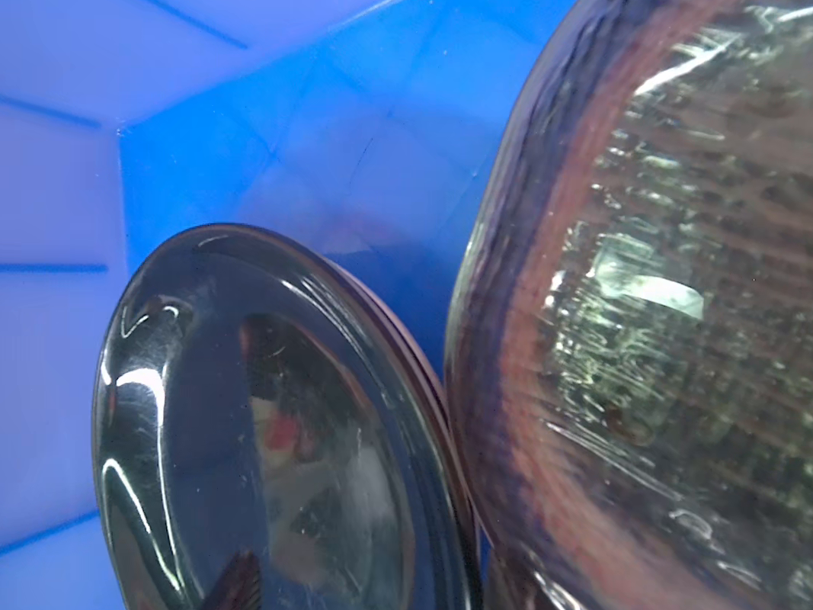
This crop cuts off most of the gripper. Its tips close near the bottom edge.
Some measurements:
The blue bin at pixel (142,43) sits 163 millimetres from the gripper's fingertips.
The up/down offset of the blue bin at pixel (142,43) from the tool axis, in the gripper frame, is 79 millimetres up.
